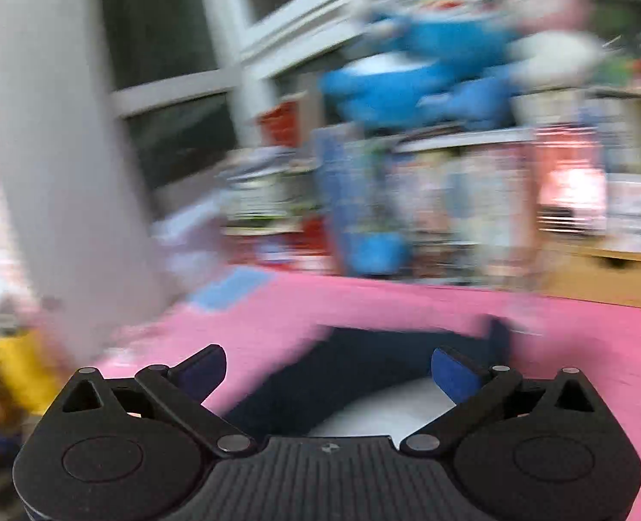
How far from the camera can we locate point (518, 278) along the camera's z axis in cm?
40.3

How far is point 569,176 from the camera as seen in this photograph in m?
0.328

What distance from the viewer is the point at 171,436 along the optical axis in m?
0.053

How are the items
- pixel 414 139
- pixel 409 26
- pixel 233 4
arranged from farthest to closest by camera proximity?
pixel 233 4
pixel 414 139
pixel 409 26

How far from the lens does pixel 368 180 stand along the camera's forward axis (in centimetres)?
52.4

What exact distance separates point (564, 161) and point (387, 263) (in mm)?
324

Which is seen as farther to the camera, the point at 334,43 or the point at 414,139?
the point at 334,43

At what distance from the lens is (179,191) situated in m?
0.751

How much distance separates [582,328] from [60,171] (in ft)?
3.150

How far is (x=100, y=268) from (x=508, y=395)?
764 millimetres

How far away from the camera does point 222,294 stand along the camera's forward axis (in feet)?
2.287

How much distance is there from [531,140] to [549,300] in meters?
0.220

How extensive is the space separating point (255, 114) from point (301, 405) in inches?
32.37

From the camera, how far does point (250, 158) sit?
2.092 ft

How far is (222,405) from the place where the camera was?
0.375m

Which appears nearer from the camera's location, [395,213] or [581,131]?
[581,131]

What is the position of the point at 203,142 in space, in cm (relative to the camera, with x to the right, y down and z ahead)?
(-31.5, -31.9, 79.2)

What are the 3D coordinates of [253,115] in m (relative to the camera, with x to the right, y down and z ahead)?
(-0.198, -0.424, 0.865)

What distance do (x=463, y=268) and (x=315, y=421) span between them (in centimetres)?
35.2

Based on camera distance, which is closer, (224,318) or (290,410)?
(290,410)

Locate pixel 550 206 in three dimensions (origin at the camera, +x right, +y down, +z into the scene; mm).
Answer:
(310, -76, 354)

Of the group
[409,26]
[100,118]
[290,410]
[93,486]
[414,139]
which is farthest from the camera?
[100,118]

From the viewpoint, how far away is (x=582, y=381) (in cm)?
6.5
